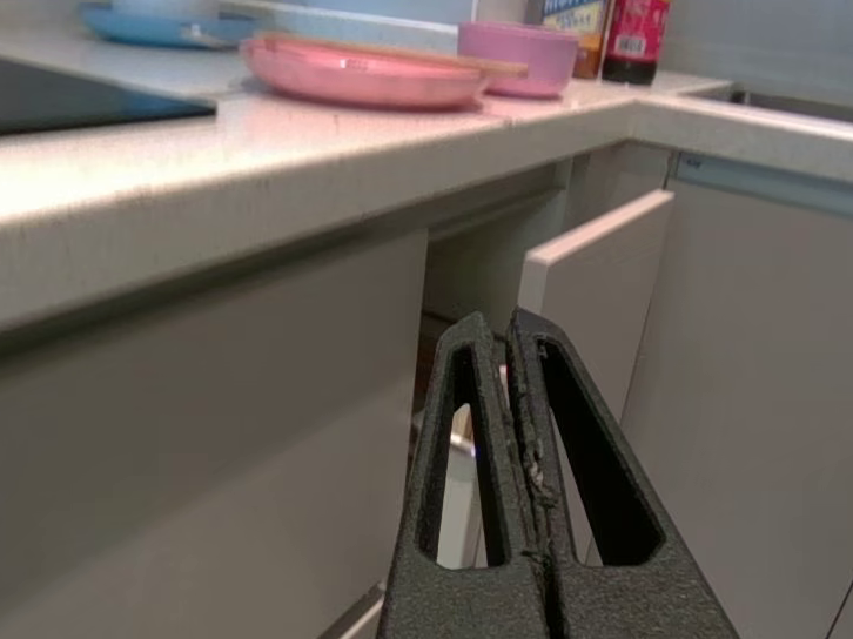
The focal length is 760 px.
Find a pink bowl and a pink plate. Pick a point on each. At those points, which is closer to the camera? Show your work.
Pink bowl: at (509, 42), depth ~ 64.8 cm
Pink plate: at (316, 72), depth ~ 50.8 cm
Compare the depths: 50.8 < 64.8
Closer to the camera: pink plate
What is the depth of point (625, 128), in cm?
77.8
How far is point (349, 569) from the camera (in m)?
0.635
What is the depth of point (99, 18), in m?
0.735
